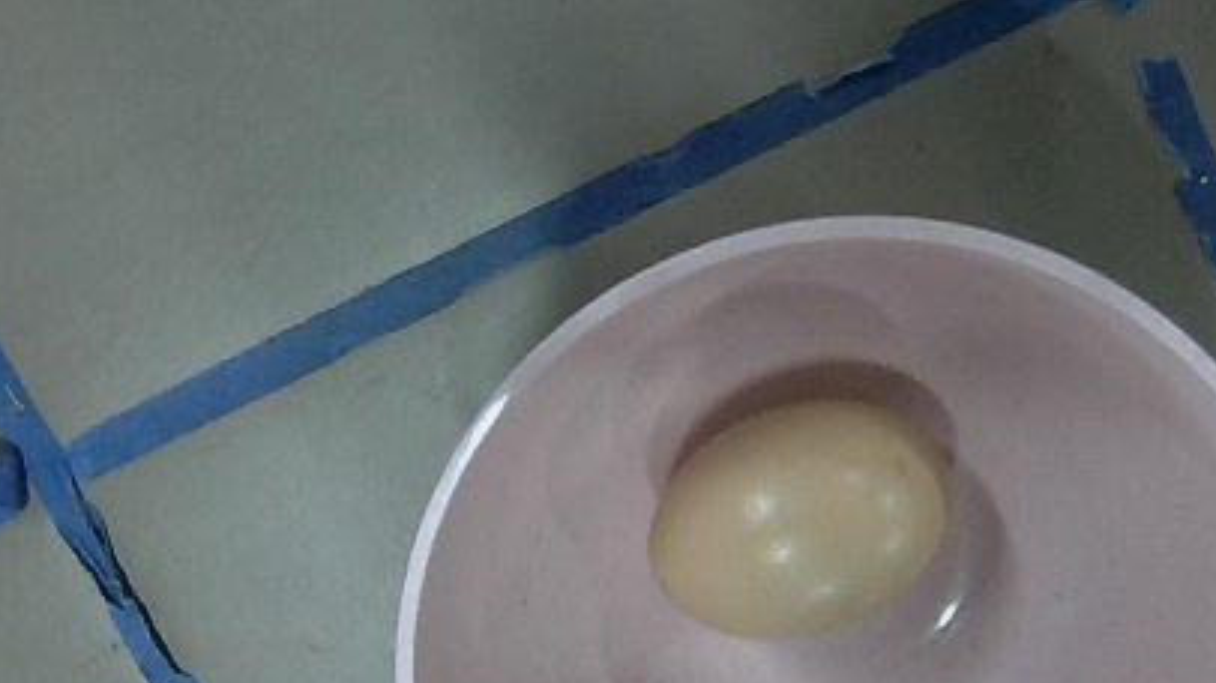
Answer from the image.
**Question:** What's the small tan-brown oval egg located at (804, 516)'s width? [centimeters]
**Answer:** ~5.2 cm

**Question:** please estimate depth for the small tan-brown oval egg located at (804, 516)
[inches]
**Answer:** ~9.7 in

